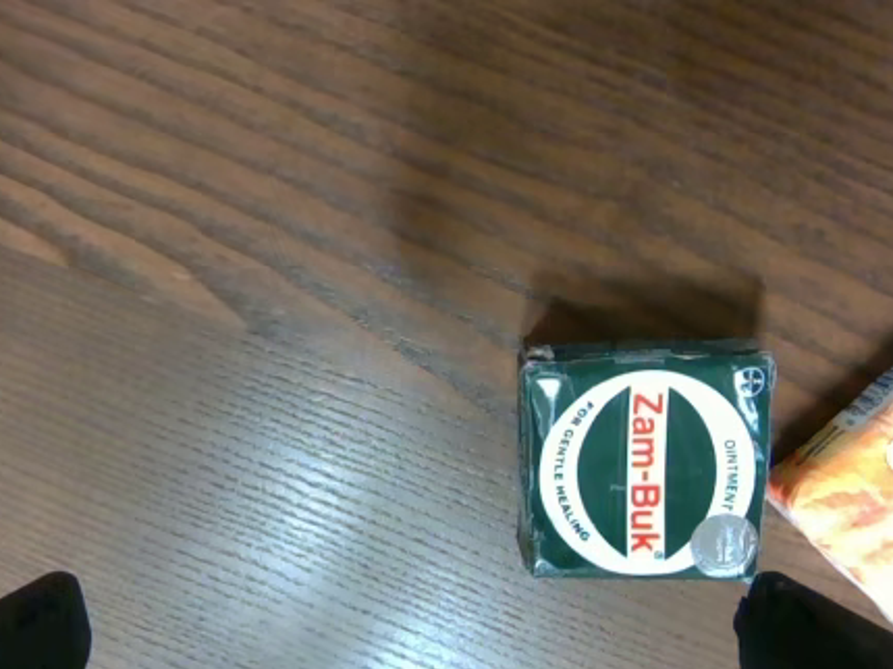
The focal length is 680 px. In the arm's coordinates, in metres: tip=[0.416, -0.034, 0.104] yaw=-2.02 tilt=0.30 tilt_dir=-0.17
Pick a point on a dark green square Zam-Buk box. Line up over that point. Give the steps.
Dark green square Zam-Buk box: at (646, 458)
Spot straight below the gripper: (435, 426)
Offset right in the image ≈ 0.057 m
Offset up in the image ≈ 0.000 m
Image right, in the arm's axes = (cos(yaw), sin(yaw)) = (cos(-2.02), sin(-2.02)) = (-0.434, -0.901)
Image up, in the arm's axes = (-sin(yaw), cos(yaw)) = (0.901, -0.434)
Move = offset right · image right + offset up · image up = 0.057 · (-0.434, -0.901) + 0.000 · (0.901, -0.434) = (-0.025, -0.051) m
New position = tip + move = (0.416, -0.034) + (-0.025, -0.051) = (0.391, -0.085) m
Length of the move = √((-0.025)² + (-0.051)²) = 0.057 m
Lined up to begin with (within 0.02 m)? 0.057 ≥ 0.02, so no
